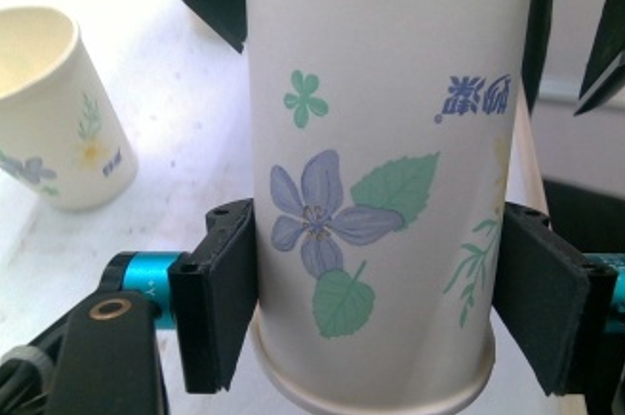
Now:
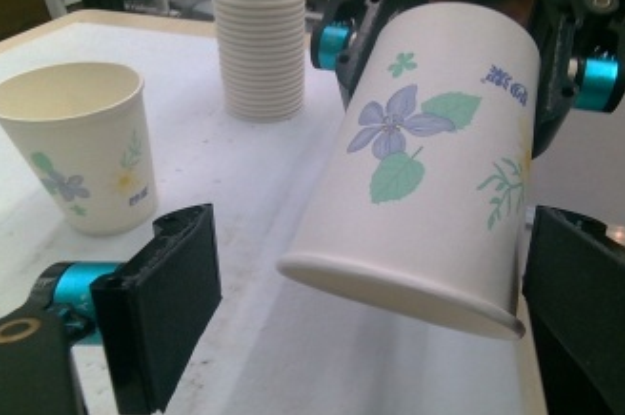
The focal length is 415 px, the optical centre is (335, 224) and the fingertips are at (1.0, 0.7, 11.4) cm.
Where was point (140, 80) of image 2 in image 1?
[74, 27]
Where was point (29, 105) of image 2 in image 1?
out of view
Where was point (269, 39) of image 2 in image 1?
out of view
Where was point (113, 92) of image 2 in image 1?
[50, 44]
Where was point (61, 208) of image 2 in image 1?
[32, 189]
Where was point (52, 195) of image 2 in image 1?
[16, 179]
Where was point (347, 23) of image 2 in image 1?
out of view
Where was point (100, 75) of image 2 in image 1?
[30, 20]
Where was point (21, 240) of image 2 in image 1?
[2, 227]
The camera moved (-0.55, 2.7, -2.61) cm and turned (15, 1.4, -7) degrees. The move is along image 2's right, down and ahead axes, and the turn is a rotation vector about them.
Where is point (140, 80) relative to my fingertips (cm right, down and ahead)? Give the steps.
Match in image 1: (74, 27)
Lens distortion: small
Corrected for the turn = (74, 27) rotated by (-15, -1.4, 7) degrees = (102, 118)
Parallax in x = 102 - 140 = -38 px
Pixels from centre = 102 - 335 = -233 px
Depth = (focal length * move right - pixels from centre * move ahead) / parallax = (415 * (-0.55) - (-233) * (-2.61)) / (-38) = (-228.25 - 608.13) / (-38) = -836.38 / (-38) = 22.0 cm
Right of the camera ~ -10.5 cm
Down from the camera ~ -7.7 cm
From the fingertips = (right, down, depth) - fingertips = (-10.5, -7.7, 22.0) - (1.0, 0.7, 11.4) = (-11.5, -8.4, 10.6) cm
Between the fingers? no
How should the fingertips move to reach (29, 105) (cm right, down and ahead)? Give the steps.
Match in image 1: out of view, so can't triangulate
Estimated depth ~ 22.0 cm
Right of the camera ~ -16.4 cm
Down from the camera ~ -6.4 cm
From the fingertips = (right, down, depth) - fingertips = (-16.4, -6.4, 22.0) - (1.0, 0.7, 11.4) = (-17.4, -7.1, 10.6) cm
Between the fingers? no
